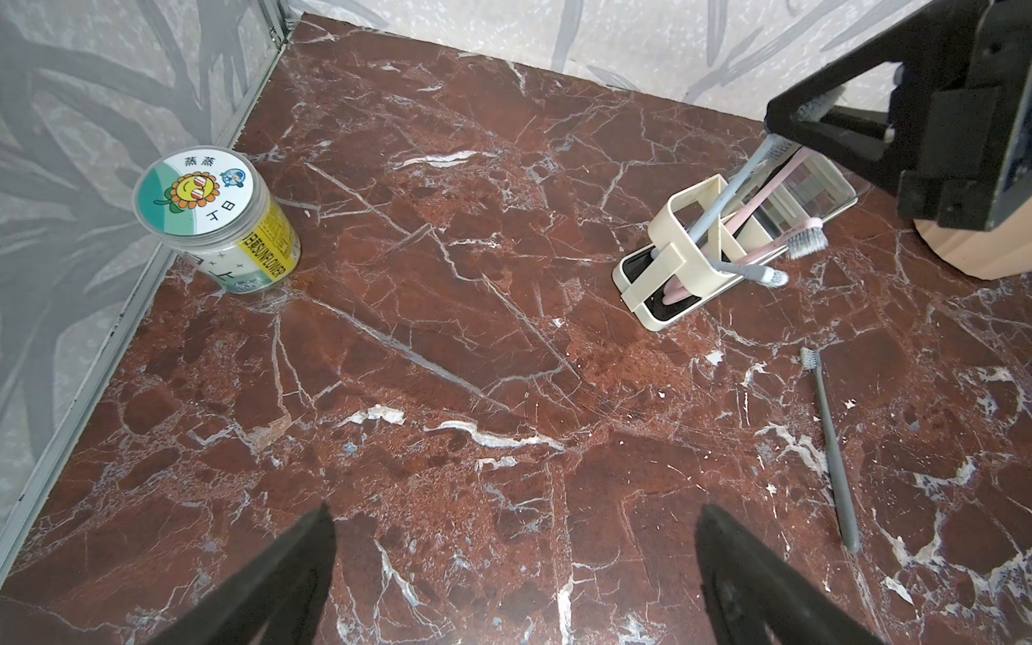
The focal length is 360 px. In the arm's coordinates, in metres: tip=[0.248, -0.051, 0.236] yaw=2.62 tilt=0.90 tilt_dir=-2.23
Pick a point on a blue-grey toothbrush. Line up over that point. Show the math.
Blue-grey toothbrush: at (730, 189)
Going straight down, the gripper lands at: (466, 502)
Offset right in the image ~ 0.180 m
Offset up in the image ~ 0.204 m
Image right, in the arm's axes = (cos(yaw), sin(yaw)) = (cos(2.62), sin(2.62)) = (-0.867, 0.498)
Image up, in the arm's axes = (-sin(yaw), cos(yaw)) = (-0.498, -0.867)
Move = offset right * image right + offset up * image up = 0.180 * (-0.867, 0.498) + 0.204 * (-0.498, -0.867) = (-0.258, -0.087) m
Target = tip + move = (0.248, -0.051) + (-0.258, -0.087) = (-0.010, -0.138) m
Distance to move = sqrt((-0.258)**2 + (-0.087)**2) = 0.272 m
Already lined up (within 0.02 m)? 0.272 >= 0.02, so no
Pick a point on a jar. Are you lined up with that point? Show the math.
Jar: at (207, 217)
Going straight down, the gripper lands at: (466, 502)
Offset right in the image ~ -0.203 m
Offset up in the image ~ 0.179 m
Image right, in the arm's axes = (cos(yaw), sin(yaw)) = (cos(2.62), sin(2.62)) = (-0.867, 0.498)
Image up, in the arm's axes = (-sin(yaw), cos(yaw)) = (-0.498, -0.867)
Move = offset right * image right + offset up * image up = -0.203 * (-0.867, 0.498) + 0.179 * (-0.498, -0.867) = (0.087, -0.256) m
Target = tip + move = (0.248, -0.051) + (0.087, -0.256) = (0.335, -0.307) m
Distance to move = sqrt(0.087**2 + (-0.256)**2) = 0.270 m
Lined up (within 0.02 m)? 0.270 >= 0.02, so no
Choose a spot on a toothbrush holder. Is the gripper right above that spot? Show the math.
Toothbrush holder: at (669, 220)
Going straight down, the gripper lands at: (466, 502)
Offset right in the image ~ 0.152 m
Offset up in the image ~ 0.201 m
Image right, in the arm's axes = (cos(yaw), sin(yaw)) = (cos(2.62), sin(2.62)) = (-0.867, 0.498)
Image up, in the arm's axes = (-sin(yaw), cos(yaw)) = (-0.498, -0.867)
Move = offset right * image right + offset up * image up = 0.152 * (-0.867, 0.498) + 0.201 * (-0.498, -0.867) = (-0.232, -0.099) m
Target = tip + move = (0.248, -0.051) + (-0.232, -0.099) = (0.016, -0.150) m
Distance to move = sqrt((-0.232)**2 + (-0.099)**2) = 0.252 m
Lined up (within 0.02 m)? 0.252 >= 0.02, so no
